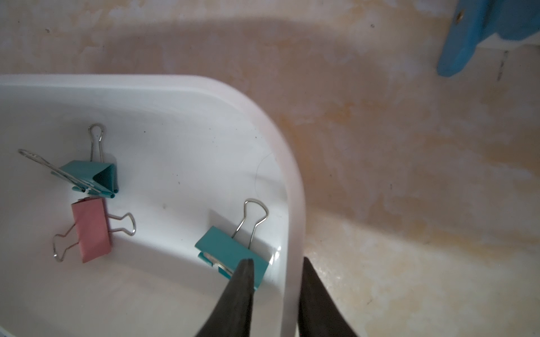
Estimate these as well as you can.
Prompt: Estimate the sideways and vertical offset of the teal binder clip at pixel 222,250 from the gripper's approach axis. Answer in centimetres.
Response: left by 3.6cm; down by 2.9cm

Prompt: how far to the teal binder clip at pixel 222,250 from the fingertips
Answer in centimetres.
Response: ~6.0cm

